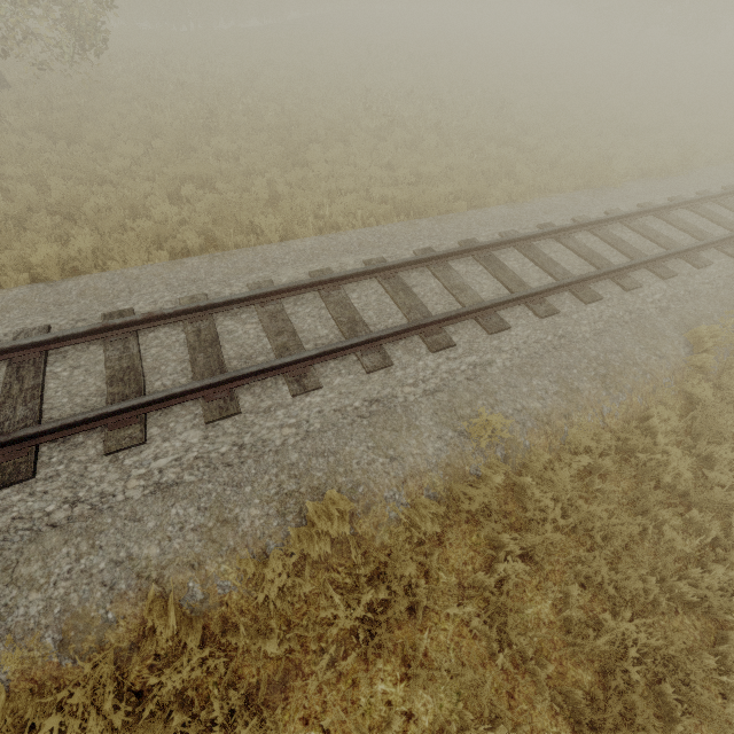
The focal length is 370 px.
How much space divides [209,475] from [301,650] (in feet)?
6.71

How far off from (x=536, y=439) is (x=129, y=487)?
504 cm

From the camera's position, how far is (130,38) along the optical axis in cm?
1853

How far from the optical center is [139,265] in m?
6.81

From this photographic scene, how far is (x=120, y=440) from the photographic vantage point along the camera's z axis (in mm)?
4195

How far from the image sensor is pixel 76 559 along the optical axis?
3588 mm

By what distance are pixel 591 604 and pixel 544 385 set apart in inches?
108

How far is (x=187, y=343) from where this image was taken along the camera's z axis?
5.23 meters

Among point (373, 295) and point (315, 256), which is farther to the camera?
point (315, 256)

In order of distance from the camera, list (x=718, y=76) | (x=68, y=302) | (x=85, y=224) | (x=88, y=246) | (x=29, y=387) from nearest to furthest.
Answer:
(x=29, y=387)
(x=68, y=302)
(x=88, y=246)
(x=85, y=224)
(x=718, y=76)

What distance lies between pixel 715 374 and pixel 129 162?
45.5 feet

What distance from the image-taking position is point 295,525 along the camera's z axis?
13.1 feet

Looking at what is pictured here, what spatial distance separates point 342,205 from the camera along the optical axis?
8.97 metres

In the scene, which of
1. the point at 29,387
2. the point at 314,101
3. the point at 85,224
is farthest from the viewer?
the point at 314,101

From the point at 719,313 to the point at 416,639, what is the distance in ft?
25.9

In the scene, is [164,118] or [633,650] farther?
[164,118]

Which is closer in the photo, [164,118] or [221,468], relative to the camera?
[221,468]

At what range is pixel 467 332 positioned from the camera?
587 centimetres

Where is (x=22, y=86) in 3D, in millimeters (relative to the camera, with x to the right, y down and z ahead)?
(-11746, -9557, 12508)

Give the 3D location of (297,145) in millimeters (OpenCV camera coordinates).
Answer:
(-2127, -6803, 11250)

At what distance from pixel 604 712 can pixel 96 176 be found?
13474mm

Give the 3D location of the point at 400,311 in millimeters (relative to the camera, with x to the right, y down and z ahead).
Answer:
(561, -922, 6082)

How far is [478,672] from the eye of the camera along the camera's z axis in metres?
3.67
